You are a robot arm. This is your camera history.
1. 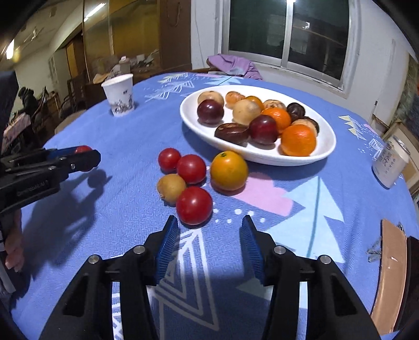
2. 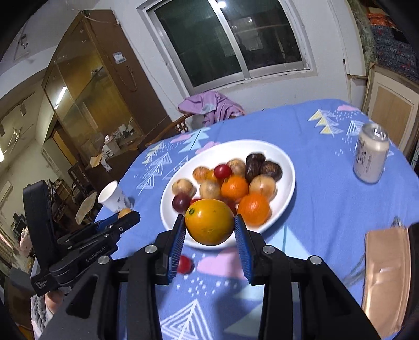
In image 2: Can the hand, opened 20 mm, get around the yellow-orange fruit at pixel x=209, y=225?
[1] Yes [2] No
2
